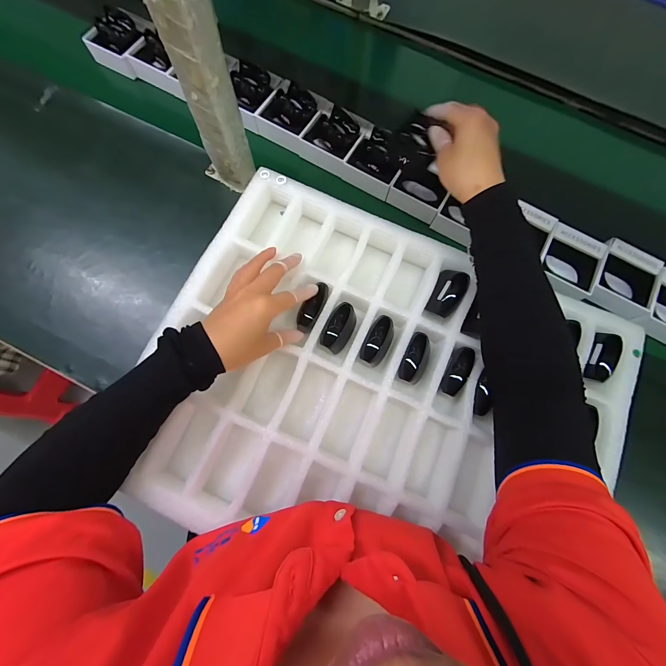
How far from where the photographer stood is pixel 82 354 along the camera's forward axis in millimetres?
393

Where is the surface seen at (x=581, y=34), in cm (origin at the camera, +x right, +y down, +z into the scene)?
(74.2, -89.1, 88.2)

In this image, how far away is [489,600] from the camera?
0.602ft

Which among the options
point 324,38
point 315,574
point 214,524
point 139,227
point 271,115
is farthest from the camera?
point 324,38

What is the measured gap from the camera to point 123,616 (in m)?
0.183

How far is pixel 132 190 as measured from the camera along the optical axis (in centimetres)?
44.1

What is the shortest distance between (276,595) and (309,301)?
10.40 inches

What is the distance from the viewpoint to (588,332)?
353mm

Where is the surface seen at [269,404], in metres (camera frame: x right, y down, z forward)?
(-0.078, 0.088, 0.364)

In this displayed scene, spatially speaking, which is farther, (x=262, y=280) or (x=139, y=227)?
(x=139, y=227)

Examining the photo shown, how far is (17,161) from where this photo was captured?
1.471 ft

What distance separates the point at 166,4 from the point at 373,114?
2.090 ft

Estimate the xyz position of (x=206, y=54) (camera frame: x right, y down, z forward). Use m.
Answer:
(-0.120, -0.266, 0.283)

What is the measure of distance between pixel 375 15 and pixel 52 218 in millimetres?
661

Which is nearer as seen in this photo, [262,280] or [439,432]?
[262,280]

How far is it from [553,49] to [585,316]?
109.3 cm

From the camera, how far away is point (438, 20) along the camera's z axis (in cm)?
100.4

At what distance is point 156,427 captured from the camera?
29.7 centimetres

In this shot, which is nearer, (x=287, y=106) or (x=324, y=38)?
(x=287, y=106)

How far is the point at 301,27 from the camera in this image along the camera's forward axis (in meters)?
0.593

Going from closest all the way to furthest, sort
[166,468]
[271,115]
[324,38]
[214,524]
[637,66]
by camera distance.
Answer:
[214,524] < [166,468] < [271,115] < [324,38] < [637,66]

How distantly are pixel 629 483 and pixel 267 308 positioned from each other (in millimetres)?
611

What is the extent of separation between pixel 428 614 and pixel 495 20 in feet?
4.760
